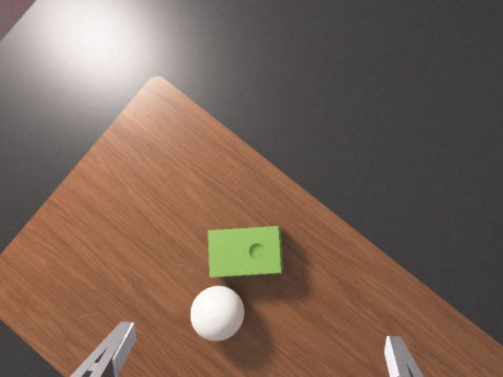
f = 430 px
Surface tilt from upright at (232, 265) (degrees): 90°
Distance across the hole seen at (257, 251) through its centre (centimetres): 1.6 centimetres
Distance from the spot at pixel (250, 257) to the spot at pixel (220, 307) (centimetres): 5.6 centimetres
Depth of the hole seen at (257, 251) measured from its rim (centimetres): 0.4 centimetres
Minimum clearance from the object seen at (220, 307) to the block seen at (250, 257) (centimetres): 1.0 centimetres
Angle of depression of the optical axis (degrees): 80°
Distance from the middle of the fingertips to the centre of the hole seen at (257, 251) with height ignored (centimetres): 4.0 centimetres
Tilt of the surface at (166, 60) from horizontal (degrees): 0°
